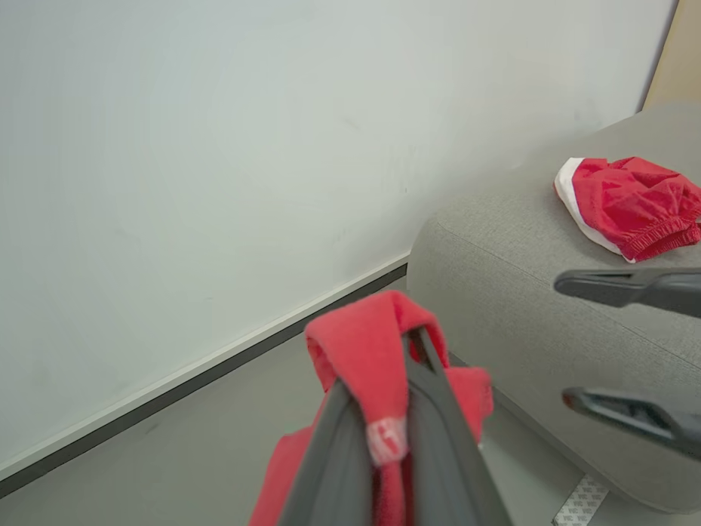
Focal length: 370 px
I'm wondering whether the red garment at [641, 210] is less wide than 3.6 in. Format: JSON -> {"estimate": false}
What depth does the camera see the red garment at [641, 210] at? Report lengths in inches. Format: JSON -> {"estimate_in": 18.0}
